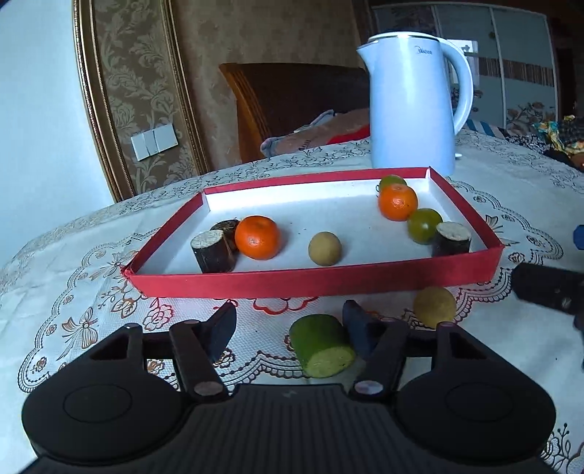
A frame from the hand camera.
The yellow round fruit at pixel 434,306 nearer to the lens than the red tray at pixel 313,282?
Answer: yes
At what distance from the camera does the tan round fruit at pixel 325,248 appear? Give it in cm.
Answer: 22.2 cm
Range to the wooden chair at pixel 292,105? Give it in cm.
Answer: 131.6 cm
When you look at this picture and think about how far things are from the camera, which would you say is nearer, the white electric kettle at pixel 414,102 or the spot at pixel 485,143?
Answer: the white electric kettle at pixel 414,102
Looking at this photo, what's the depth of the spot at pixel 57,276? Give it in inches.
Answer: 12.1 in
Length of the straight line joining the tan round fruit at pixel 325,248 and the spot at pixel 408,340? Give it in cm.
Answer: 14.0 cm
